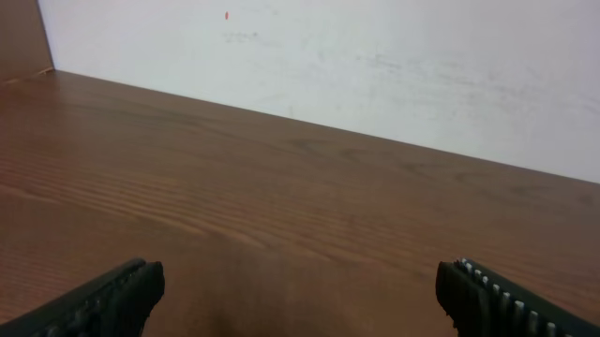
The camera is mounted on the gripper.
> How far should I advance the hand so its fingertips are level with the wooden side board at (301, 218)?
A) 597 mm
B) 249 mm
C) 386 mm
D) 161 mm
B
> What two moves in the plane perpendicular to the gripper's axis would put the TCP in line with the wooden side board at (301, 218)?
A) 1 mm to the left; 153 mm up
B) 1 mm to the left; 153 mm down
B
